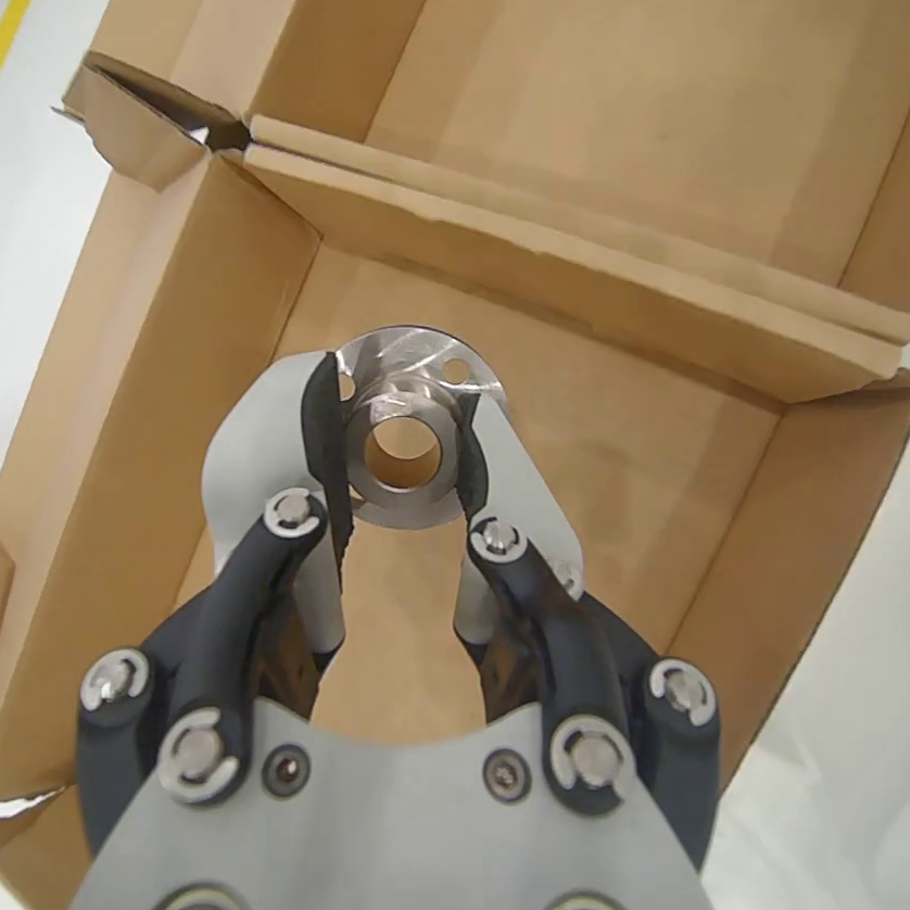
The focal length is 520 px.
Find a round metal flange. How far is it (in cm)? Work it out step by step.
Location: (405, 373)
Endpoints: (416, 327), (435, 524)
Size in pixels = √((435 - 416)² + (524 - 327)²) = 198 px
Physical size ≈ 5.2 cm
Depth = focal length × physical size / size in pixels = 520 × 5.2 / 198 = 13.7 cm
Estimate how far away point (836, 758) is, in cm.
16.7
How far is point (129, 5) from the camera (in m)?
0.333
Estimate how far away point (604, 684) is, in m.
0.067
